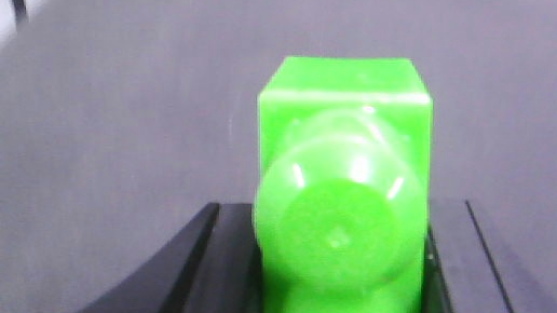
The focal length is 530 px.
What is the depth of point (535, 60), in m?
0.544
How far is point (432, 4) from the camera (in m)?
0.612
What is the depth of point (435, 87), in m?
0.493
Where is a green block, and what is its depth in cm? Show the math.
Position in the image: (347, 122)
Edges: (255, 210), (426, 217)
Size in pixels = √((426 - 255)² + (217 - 210)²) = 171 px
Real size ≈ 3.0 cm
Distance from the camera = focal length × real size / size in pixels = 530 × 3.0 / 171 = 9.3 cm
